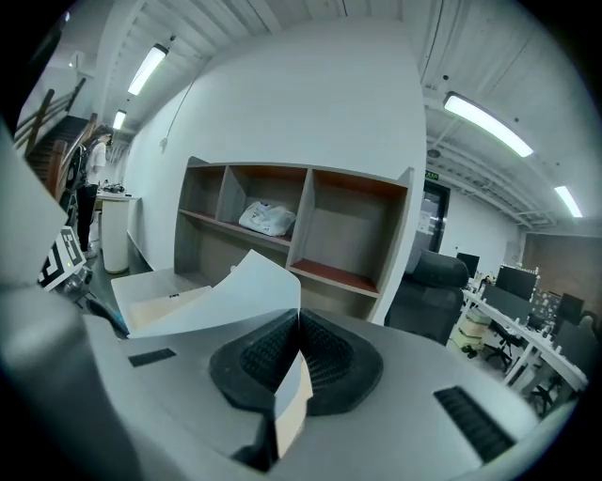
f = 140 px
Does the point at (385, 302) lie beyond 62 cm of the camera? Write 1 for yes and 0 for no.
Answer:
0
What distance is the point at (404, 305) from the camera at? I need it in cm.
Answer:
About 57.1 cm
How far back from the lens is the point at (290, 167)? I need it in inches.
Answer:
About 14.6 in
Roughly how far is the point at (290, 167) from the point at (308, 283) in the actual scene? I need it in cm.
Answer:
About 39.5 cm
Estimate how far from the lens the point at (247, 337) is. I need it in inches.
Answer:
About 2.4 in
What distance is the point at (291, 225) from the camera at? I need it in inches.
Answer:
About 18.4 in
